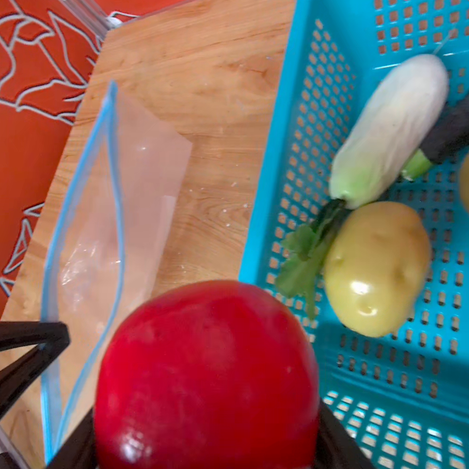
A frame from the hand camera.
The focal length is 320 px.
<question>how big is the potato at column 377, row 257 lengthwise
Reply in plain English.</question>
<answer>I'd say 0.092 metres.</answer>
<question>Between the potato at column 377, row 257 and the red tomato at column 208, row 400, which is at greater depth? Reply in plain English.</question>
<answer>The potato.</answer>
